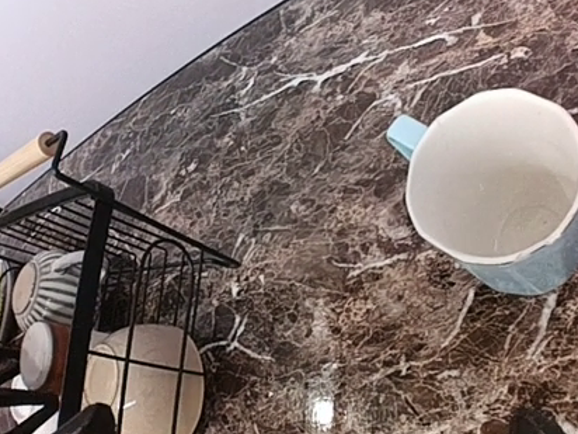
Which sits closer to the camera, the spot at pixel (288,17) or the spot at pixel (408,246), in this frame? The spot at pixel (408,246).
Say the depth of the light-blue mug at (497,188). 25.7 cm.
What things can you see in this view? I can see a light-blue mug and a black wire rack with a wooden handle holding several cups and other crockery.
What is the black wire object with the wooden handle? It is a wire rack or basket holding cups and other items.
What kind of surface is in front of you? It is a glossy brown marble-look countertop with white veins.
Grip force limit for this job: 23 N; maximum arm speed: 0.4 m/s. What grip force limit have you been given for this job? 23 N
